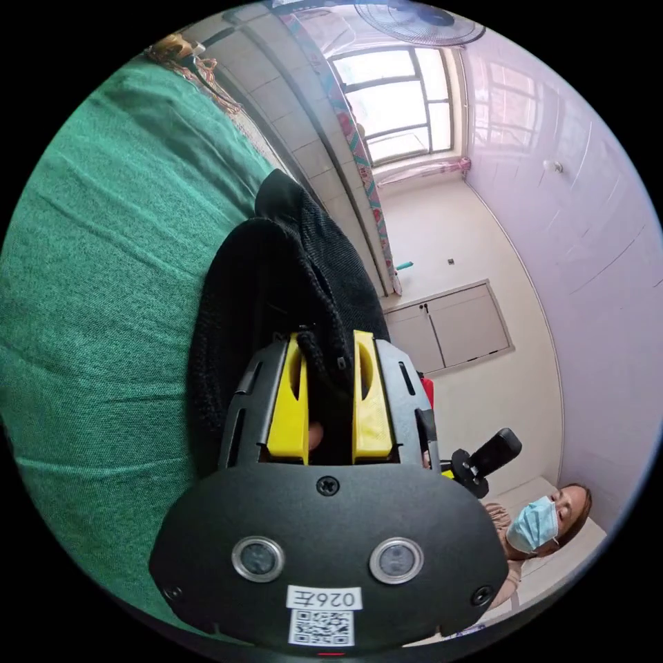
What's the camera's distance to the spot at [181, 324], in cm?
Roughly 11.0 centimetres
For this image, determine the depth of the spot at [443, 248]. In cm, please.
Roughly 263.9 centimetres
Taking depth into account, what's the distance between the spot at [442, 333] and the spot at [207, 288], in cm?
Roughly 282.3 centimetres
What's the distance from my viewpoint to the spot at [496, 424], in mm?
Roughly 1911 millimetres
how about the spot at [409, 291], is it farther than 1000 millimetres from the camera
Yes
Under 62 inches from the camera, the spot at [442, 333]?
No
